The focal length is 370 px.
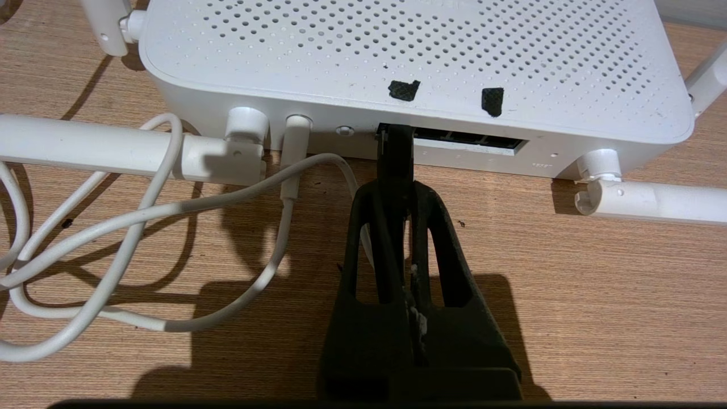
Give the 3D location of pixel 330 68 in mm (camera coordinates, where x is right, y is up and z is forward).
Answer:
(-11, 46, 118)

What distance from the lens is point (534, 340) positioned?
136 mm

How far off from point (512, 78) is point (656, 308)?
11.2 cm

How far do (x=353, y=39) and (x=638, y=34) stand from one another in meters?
0.113

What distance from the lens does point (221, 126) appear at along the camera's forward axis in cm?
12.9

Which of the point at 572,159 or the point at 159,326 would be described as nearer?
the point at 159,326

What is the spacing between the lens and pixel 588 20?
141 mm

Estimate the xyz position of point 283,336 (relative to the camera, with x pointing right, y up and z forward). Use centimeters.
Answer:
(-2.6, -4.1, 12.1)

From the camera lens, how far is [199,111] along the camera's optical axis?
121mm

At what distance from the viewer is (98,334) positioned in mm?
115

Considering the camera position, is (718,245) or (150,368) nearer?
(150,368)

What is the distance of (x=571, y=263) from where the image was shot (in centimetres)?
15.1

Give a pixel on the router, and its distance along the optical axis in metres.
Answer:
(398, 62), 0.122 metres

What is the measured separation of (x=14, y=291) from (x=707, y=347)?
24.9 cm

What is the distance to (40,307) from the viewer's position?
0.373ft

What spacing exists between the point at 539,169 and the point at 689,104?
0.056m

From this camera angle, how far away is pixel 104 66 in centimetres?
15.0
